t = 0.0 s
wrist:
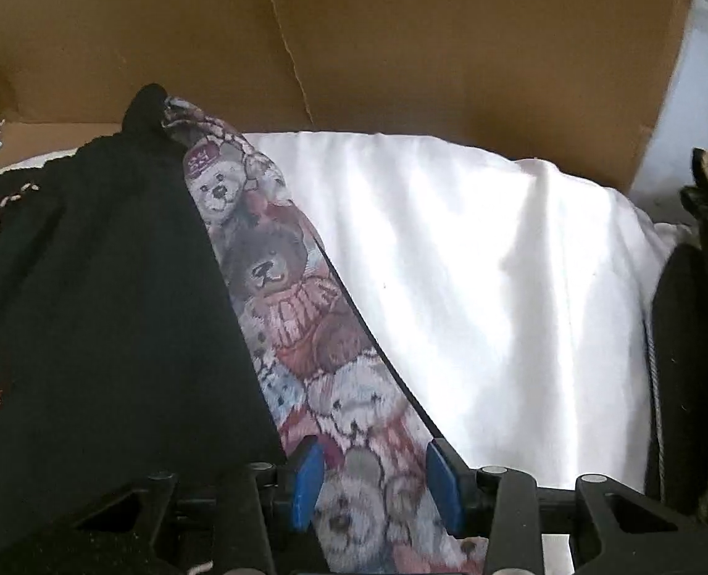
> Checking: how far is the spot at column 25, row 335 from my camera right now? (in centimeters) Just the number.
19.5
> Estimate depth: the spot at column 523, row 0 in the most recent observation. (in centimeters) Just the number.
20.0
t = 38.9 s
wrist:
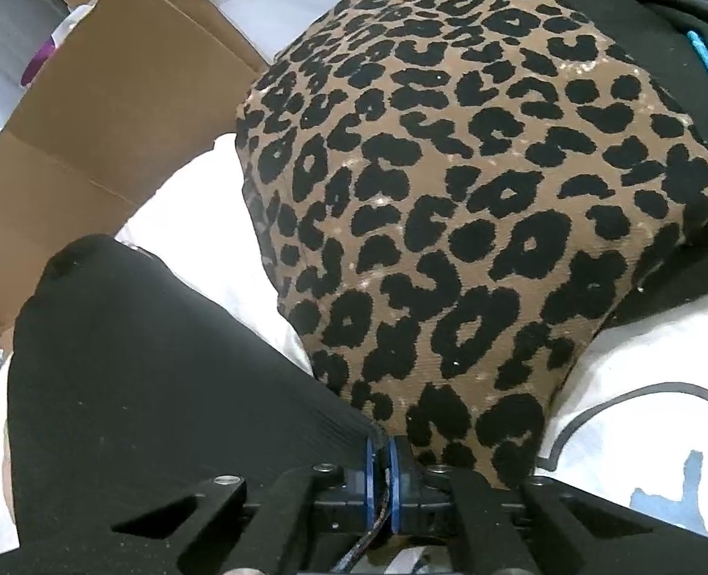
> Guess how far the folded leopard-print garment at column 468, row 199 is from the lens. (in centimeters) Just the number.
16.6
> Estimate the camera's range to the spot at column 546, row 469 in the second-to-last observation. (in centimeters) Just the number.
15.6
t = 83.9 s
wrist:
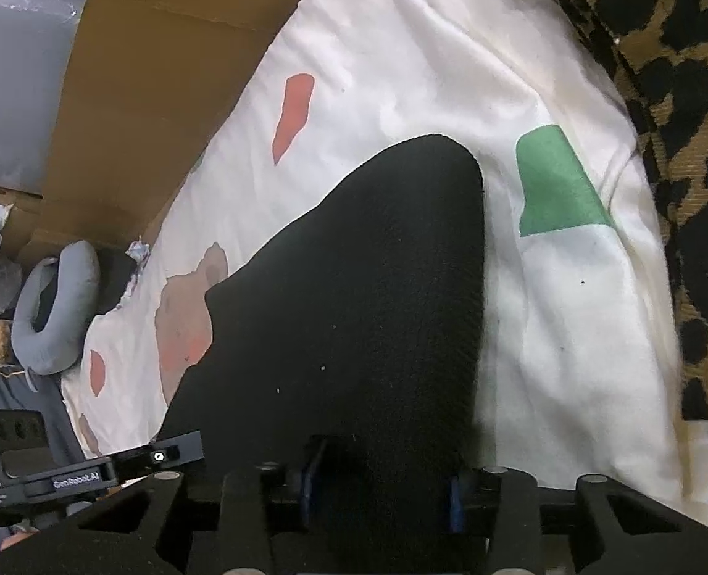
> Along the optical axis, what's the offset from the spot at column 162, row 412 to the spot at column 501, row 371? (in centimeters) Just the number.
-30.9
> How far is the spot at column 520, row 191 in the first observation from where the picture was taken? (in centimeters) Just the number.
23.7
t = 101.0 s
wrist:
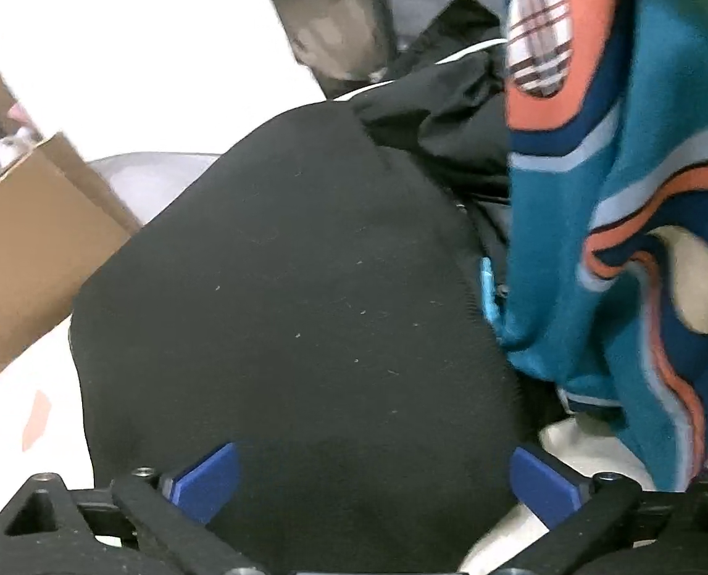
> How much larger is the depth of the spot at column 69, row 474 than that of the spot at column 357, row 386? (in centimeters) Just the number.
10.2
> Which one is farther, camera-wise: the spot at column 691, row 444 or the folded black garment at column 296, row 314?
folded black garment at column 296, row 314
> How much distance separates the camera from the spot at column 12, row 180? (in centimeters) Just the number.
31.4
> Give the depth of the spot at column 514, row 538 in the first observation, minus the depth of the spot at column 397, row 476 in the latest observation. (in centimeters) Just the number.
-14.4
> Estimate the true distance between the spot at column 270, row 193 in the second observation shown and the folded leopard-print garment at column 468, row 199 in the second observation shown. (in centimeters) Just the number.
9.9
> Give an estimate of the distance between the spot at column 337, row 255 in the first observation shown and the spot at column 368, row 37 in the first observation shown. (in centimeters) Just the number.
14.6
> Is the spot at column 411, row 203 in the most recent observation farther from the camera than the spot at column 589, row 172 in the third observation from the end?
yes
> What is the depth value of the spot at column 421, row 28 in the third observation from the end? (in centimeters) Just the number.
22.2
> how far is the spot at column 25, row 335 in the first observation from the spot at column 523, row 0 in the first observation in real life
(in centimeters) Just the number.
31.5
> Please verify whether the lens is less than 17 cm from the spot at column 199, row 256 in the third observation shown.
no
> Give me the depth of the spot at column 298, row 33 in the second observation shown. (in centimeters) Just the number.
35.6
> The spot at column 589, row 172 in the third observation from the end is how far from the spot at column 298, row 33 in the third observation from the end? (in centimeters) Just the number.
30.7
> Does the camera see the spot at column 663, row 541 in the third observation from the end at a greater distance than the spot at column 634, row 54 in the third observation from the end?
no
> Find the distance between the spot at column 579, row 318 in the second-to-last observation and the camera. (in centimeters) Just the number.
11.3
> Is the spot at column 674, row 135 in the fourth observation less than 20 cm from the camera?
yes
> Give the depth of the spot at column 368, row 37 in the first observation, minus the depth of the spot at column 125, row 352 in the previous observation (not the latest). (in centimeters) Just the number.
-36.5
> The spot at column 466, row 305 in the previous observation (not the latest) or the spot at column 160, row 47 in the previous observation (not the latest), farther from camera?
spot at column 160, row 47 in the previous observation (not the latest)
